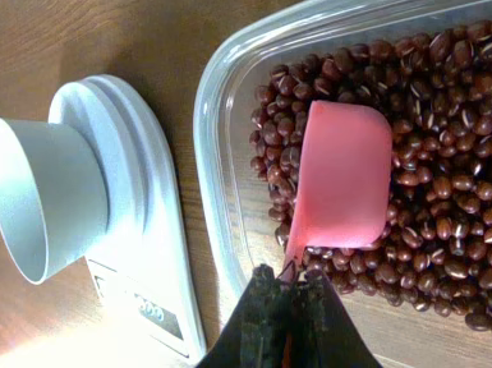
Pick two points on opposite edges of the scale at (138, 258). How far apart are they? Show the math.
Real span ≈ 21.5 cm
Edge pixels: (93, 77), (165, 344)
Span in the image = √((165 - 93)² + (344 - 77)²) = 277 px
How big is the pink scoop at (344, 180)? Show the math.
Real span ≈ 4.1 cm
Edge pixels: (334, 246), (356, 105)
Span in the image = √((356 - 334)² + (246 - 105)²) = 143 px
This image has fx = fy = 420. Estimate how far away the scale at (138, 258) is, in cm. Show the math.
Depth = focal length × real span / span in the image = 420 × 21.5 / 277 = 32.6 cm
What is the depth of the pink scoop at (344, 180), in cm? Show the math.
Depth = focal length × real span / span in the image = 420 × 4.1 / 143 = 12.0 cm
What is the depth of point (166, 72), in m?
0.294
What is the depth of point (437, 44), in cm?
11.8
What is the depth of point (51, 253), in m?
0.262
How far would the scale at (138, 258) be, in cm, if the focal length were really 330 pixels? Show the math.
Depth = focal length × real span / span in the image = 330 × 21.5 / 277 = 25.6 cm
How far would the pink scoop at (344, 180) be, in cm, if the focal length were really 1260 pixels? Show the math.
Depth = focal length × real span / span in the image = 1260 × 4.1 / 143 = 36.1 cm
